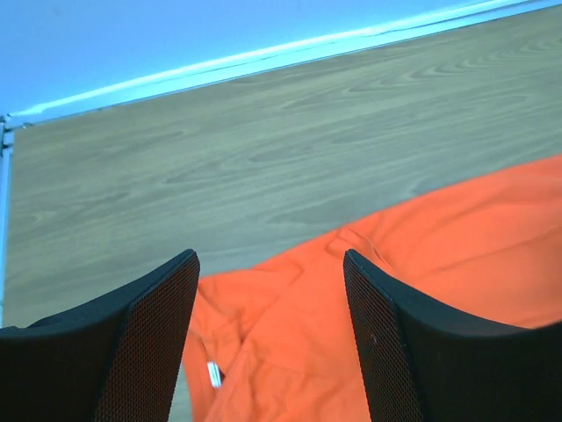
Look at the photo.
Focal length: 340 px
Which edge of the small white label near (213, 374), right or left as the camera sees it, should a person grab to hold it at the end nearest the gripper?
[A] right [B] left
[A]
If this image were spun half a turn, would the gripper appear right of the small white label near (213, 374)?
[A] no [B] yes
[A]
